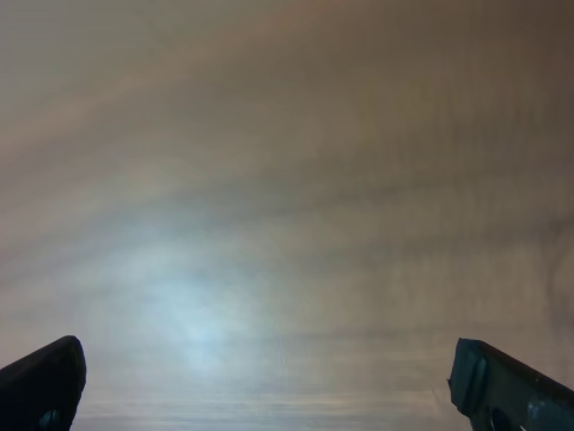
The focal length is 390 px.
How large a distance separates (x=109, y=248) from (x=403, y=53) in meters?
0.339

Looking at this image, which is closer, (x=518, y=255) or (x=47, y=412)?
(x=47, y=412)

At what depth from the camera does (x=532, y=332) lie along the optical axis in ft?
0.792

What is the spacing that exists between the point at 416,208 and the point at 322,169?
0.275ft

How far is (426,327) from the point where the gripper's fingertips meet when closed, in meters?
0.200

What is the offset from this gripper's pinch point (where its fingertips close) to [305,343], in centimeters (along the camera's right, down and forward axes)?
(1.7, 6.2, 19.9)

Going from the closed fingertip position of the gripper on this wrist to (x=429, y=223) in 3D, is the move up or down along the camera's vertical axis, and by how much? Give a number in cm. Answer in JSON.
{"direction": "up", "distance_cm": 2.9}

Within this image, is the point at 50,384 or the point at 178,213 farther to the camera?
the point at 178,213

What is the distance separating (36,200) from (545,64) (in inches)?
21.31

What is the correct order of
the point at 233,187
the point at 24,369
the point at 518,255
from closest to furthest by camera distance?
1. the point at 24,369
2. the point at 518,255
3. the point at 233,187

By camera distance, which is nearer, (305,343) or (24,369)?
(24,369)

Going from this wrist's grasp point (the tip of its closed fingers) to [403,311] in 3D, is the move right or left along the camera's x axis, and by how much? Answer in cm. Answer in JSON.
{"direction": "right", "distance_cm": 8.4}

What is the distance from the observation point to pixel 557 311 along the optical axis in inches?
9.43

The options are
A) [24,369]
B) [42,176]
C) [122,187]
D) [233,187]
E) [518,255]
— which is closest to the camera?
[24,369]

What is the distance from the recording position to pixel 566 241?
24.8 centimetres

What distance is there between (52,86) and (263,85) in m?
0.302

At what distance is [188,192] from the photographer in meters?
0.378

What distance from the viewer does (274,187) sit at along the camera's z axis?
1.119 feet

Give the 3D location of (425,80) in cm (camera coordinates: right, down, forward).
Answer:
(11.1, -10.8, 31.3)

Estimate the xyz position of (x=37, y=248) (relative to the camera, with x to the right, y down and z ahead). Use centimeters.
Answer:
(-29.4, 3.9, 44.6)

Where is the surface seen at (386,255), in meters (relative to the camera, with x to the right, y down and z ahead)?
(0.073, 0.030, 0.288)

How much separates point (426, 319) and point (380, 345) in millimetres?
36

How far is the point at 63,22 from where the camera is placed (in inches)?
15.72

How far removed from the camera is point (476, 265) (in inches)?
10.38

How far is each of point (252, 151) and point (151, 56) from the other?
0.206 m

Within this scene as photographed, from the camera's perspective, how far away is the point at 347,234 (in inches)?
11.96

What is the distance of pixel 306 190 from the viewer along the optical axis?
32.8 cm
